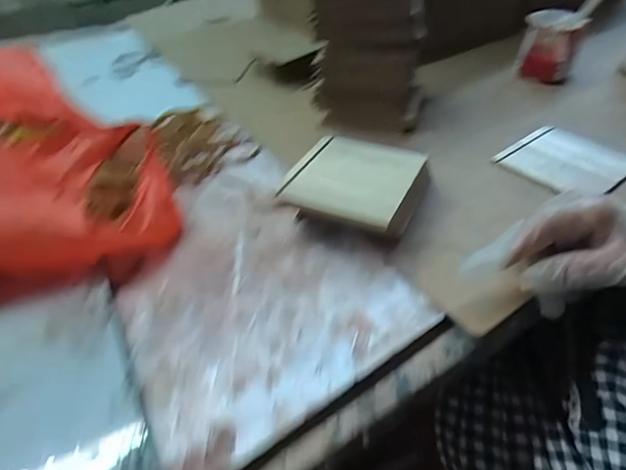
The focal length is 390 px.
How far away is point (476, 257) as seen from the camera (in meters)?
0.273

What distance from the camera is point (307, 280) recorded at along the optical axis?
0.320 m

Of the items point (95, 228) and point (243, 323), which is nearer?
point (243, 323)

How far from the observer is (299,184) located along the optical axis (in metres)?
0.333

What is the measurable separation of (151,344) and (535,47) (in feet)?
2.011

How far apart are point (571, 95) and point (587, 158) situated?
17.0 centimetres

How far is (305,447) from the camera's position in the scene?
9.47 inches

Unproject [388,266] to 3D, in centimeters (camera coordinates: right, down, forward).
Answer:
(6.3, 2.6, 31.9)

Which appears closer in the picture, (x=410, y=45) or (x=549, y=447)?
(x=549, y=447)

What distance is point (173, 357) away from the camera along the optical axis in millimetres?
279

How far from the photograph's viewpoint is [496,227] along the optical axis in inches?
13.40

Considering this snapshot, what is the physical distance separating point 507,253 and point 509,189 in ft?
0.458

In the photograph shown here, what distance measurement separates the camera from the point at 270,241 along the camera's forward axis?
35.2cm

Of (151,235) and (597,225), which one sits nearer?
(597,225)

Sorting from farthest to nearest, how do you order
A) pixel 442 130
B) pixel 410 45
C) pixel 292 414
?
pixel 442 130
pixel 410 45
pixel 292 414

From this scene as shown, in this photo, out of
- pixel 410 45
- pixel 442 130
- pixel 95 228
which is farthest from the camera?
pixel 442 130

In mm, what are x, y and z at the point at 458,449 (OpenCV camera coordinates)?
(138, 203, 358)

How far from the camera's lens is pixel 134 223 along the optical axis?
0.333m

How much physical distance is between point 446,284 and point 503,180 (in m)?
0.157

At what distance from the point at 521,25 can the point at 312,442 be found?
2.727 feet

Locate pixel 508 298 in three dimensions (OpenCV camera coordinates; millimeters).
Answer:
(146, 47, 280)

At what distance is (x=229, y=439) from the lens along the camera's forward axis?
23.4cm

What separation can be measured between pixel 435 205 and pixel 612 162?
0.203 metres
